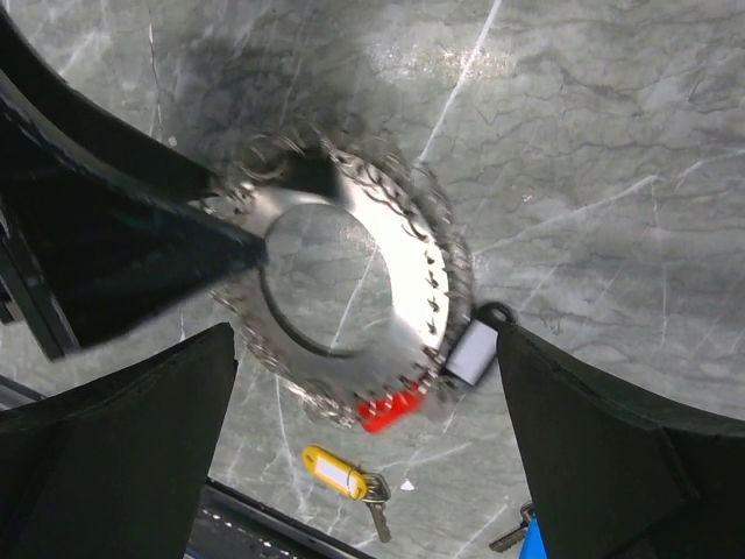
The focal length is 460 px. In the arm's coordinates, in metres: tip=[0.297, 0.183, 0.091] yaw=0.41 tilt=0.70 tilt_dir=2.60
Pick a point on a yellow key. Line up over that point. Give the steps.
Yellow key: at (332, 471)
Spot straight below the gripper: (446, 268)
Error right in the picture ≈ -0.068 m
Error up in the picture ≈ -0.142 m
Picture right, in the arm's axes = (cos(yaw), sin(yaw)) = (cos(0.41), sin(0.41)) = (0.917, 0.399)
Picture up, in the arm's axes = (-sin(yaw), cos(yaw)) = (-0.399, 0.917)
Move = error right * picture right + error up * picture up = -0.068 * (0.917, 0.399) + (-0.142) * (-0.399, 0.917) = (-0.006, -0.157) m
Goal = tip + move = (0.297, 0.183) + (-0.006, -0.157) = (0.291, 0.026) m
Length of the move = sqrt((-0.006)^2 + (-0.157)^2) = 0.157 m
Lined up already (within 0.02 m)? 0.157 >= 0.02, so no
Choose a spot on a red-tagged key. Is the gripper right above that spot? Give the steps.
Red-tagged key: at (376, 418)
Spot straight below the gripper: (446, 268)
Error right in the picture ≈ -0.038 m
Error up in the picture ≈ -0.094 m
Picture right, in the arm's axes = (cos(yaw), sin(yaw)) = (cos(0.41), sin(0.41)) = (0.917, 0.399)
Picture up, in the arm's axes = (-sin(yaw), cos(yaw)) = (-0.399, 0.917)
Move = error right * picture right + error up * picture up = -0.038 * (0.917, 0.399) + (-0.094) * (-0.399, 0.917) = (0.003, -0.101) m
Goal = tip + move = (0.297, 0.183) + (0.003, -0.101) = (0.300, 0.082) m
Length of the move = sqrt(0.003^2 + (-0.101)^2) = 0.101 m
Lined up (within 0.02 m)? 0.101 >= 0.02, so no
